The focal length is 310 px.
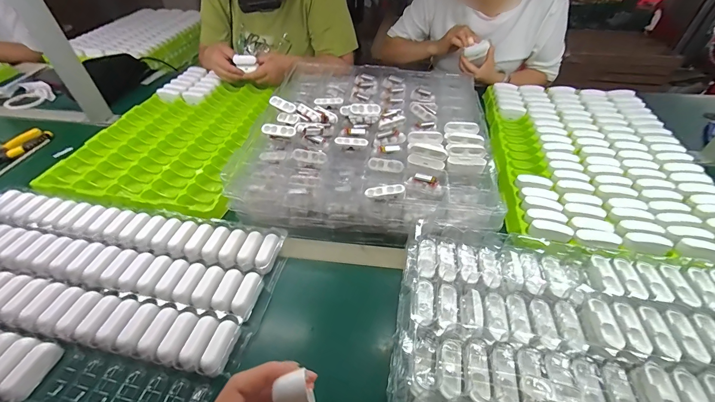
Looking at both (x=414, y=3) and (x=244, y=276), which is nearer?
(x=244, y=276)

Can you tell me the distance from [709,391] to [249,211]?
63.0 cm

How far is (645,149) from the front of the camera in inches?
26.03

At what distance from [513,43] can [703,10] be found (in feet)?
6.43

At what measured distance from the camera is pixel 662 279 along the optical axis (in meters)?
0.43

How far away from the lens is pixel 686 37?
6.107 feet

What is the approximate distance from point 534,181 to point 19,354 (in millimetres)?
832

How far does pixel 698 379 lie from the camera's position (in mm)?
348

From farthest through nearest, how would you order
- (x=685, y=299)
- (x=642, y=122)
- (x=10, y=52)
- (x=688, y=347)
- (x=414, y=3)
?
(x=10, y=52) > (x=414, y=3) > (x=642, y=122) > (x=685, y=299) > (x=688, y=347)

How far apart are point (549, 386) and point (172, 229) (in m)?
0.58

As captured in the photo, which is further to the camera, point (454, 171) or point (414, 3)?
point (414, 3)

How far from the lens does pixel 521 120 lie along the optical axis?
767mm

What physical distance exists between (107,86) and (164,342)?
2.591 feet

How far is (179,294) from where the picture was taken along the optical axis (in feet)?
1.46

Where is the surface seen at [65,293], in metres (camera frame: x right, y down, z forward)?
(-0.420, 0.133, 0.445)

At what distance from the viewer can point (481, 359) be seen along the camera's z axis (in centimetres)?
37.4

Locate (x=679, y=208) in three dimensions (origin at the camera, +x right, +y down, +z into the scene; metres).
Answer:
(0.571, 0.013, 0.549)

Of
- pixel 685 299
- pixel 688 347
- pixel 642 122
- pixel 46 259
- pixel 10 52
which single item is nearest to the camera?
pixel 688 347

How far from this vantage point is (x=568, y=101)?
2.649 ft

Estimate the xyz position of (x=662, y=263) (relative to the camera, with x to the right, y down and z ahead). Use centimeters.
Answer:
(44.6, 9.2, 45.4)

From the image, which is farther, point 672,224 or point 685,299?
point 672,224

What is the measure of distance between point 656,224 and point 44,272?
99.4cm

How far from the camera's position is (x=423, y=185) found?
53.8 centimetres
